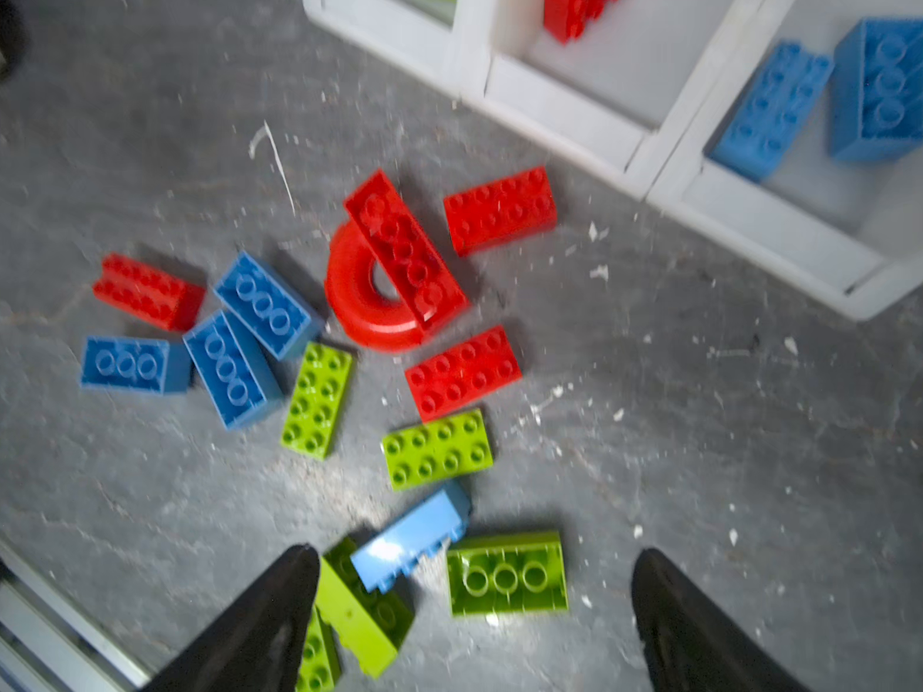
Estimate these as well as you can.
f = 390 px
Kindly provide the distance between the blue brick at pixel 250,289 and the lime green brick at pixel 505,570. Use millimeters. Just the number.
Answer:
225
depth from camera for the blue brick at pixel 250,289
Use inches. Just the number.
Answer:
10.1
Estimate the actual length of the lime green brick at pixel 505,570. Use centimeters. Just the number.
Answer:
6.4
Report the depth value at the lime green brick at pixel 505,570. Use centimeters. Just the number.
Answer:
21.8
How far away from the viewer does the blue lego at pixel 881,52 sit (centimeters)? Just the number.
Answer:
20.3
